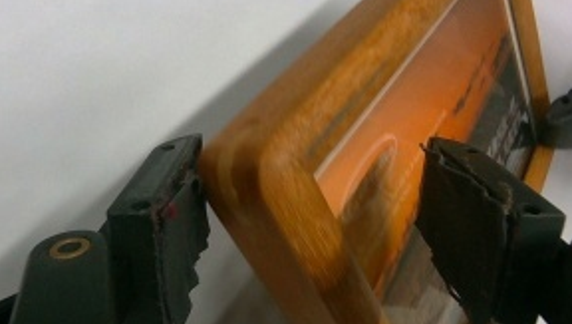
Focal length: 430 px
Prompt: How far does the surface at x=167, y=12 sit from the surface at x=326, y=241, in centimeters?
Response: 15.1

Prompt: Estimate the camera's range to the surface at x=370, y=253. Measure in centimeters.
Response: 10.2

Prompt: Ranking the surface at x=44, y=311 and the surface at x=459, y=199 by distance from the camera, which comes out farther?
Response: surface at x=459, y=199

Prompt: If I'm looking through this camera, how far away is the surface at x=326, y=241, in centimeters?
Response: 8.1

Prompt: Which one is more distant from the lens: the surface at x=167, y=12 or the surface at x=60, y=177?
Response: surface at x=167, y=12

